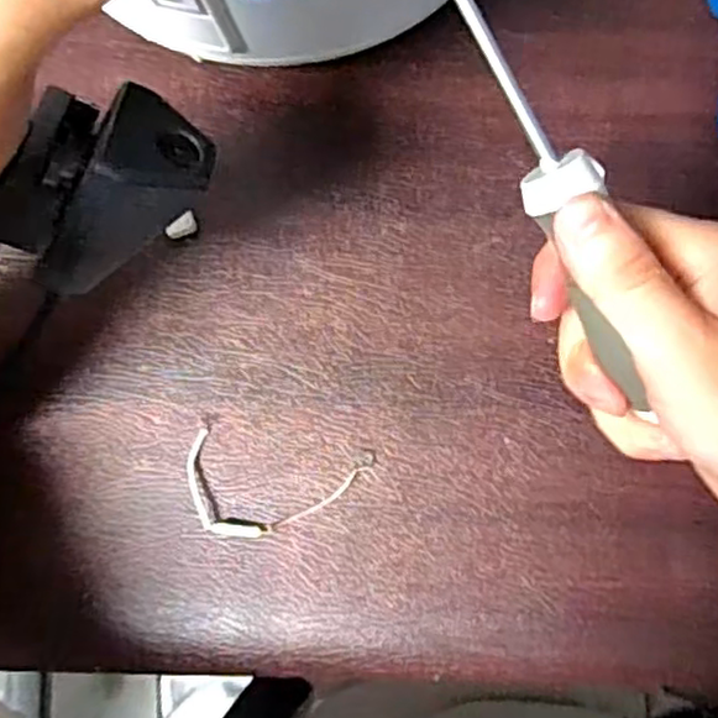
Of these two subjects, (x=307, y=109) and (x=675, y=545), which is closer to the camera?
(x=675, y=545)

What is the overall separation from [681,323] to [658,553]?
153 millimetres

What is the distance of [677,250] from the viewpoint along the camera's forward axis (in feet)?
0.728

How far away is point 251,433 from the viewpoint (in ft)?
1.148

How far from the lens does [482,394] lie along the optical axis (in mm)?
340

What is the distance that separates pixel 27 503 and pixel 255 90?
0.642ft

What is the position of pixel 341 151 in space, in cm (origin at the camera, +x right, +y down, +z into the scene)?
(-0.6, -9.1, 35.6)

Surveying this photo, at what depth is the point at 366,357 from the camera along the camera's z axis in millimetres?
346

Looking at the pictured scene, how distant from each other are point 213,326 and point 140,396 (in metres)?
0.041

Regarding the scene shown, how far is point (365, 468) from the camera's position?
1.121 ft

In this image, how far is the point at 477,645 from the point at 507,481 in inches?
2.53

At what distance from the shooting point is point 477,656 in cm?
33.0

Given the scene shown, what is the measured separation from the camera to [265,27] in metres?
0.304

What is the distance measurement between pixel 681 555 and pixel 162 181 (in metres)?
0.243

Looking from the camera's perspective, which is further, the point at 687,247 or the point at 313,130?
the point at 313,130

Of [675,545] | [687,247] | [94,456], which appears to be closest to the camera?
[687,247]

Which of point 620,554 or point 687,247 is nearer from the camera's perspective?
point 687,247

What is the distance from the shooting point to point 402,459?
340 mm

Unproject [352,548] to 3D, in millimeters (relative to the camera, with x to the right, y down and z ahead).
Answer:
(0, 75, 340)

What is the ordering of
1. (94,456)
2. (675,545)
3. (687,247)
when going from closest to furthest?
(687,247), (675,545), (94,456)

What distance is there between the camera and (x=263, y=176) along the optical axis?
1.180ft

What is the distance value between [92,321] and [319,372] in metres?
0.097

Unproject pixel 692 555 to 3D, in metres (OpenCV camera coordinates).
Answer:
(0.136, 0.080, 0.322)
